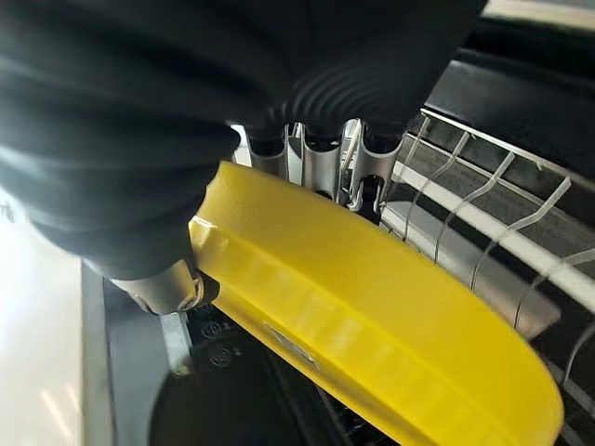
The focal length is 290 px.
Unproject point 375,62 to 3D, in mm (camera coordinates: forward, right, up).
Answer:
(65, 20, 39)

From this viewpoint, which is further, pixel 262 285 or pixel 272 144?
pixel 272 144

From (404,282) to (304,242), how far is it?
30 millimetres

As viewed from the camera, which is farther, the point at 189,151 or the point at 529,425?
the point at 529,425

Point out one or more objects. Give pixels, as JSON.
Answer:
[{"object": "rack wires", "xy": [465, 233]}, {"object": "yellow plate", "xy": [372, 325]}]

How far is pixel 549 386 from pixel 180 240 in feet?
0.400

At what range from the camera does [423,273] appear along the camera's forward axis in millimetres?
85

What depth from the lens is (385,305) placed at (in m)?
0.080

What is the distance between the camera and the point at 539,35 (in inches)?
5.09

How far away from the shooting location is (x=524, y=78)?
158mm

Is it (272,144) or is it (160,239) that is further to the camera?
(272,144)

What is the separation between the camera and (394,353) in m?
0.078

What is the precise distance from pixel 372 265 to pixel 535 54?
0.490ft

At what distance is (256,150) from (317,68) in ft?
0.234

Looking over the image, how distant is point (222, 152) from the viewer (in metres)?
0.063

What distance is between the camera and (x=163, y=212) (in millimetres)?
62

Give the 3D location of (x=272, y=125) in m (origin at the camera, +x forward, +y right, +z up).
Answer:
(0.095, -0.003, 0.036)

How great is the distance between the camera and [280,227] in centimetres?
8.7
